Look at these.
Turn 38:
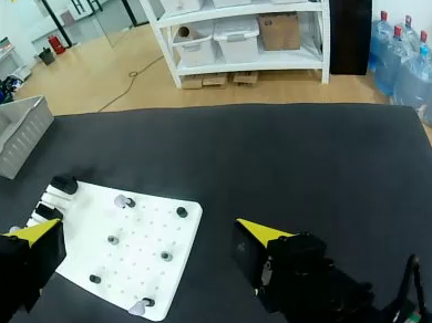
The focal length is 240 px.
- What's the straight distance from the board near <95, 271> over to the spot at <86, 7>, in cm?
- 413.5 cm.
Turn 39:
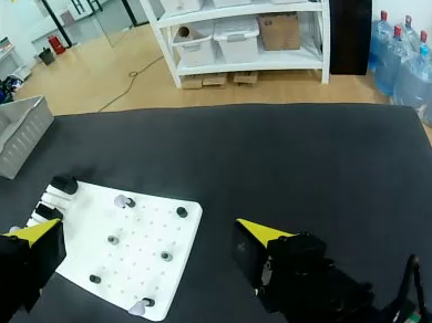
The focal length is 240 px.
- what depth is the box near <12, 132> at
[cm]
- 38.4 cm.
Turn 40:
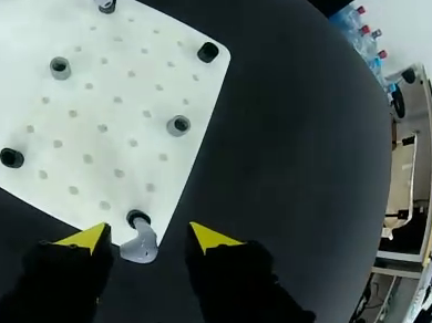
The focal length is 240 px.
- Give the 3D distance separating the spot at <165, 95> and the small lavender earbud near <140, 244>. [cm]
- 9.1 cm.
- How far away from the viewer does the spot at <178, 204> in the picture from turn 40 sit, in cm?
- 14.6 cm.
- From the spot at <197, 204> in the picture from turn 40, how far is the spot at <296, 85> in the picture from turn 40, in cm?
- 14.7 cm.
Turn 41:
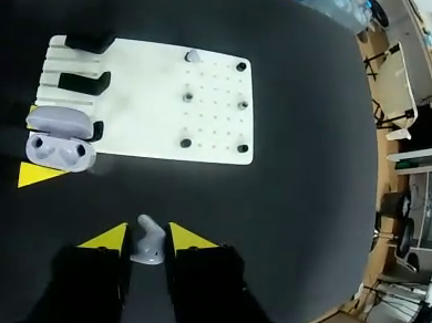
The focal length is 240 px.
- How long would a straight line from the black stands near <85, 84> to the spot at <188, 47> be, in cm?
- 15.2 cm.
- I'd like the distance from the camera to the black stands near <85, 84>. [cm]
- 22.9 cm.
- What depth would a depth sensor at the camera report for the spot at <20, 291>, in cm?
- 20.0 cm.
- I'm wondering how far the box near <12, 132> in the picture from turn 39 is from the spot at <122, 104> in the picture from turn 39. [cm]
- 154.6 cm.
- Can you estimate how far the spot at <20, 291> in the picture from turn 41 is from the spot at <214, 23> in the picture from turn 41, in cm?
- 49.7 cm.
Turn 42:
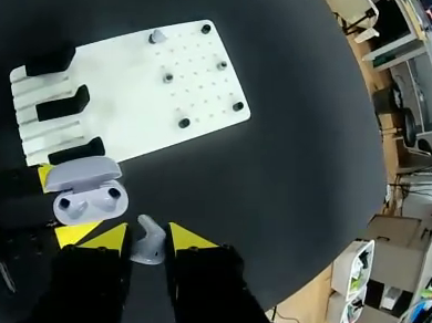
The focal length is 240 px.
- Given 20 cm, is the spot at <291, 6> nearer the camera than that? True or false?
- False.
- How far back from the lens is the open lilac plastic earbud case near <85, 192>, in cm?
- 12.7 cm.
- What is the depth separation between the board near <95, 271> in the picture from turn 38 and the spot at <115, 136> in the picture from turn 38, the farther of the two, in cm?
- 16.5 cm.
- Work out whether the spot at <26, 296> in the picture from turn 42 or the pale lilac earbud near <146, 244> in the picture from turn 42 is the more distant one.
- The spot at <26, 296> in the picture from turn 42.
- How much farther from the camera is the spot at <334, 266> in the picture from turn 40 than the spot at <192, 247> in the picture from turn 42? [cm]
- 14.5 cm.
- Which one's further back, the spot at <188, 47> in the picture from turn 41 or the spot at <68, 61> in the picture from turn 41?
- The spot at <188, 47> in the picture from turn 41.
